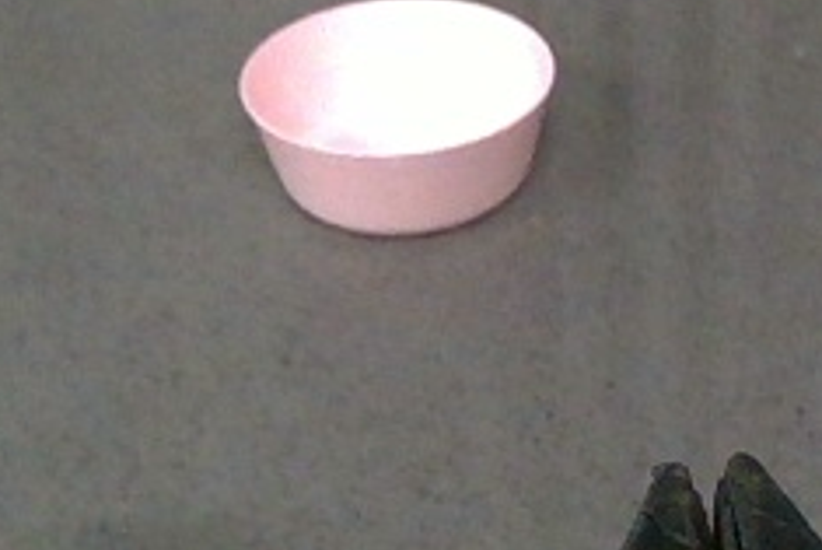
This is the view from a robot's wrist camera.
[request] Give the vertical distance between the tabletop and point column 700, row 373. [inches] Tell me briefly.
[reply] Its height is 0 inches.
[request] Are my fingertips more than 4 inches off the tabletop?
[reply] yes
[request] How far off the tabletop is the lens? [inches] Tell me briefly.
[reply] It's 12 inches up.
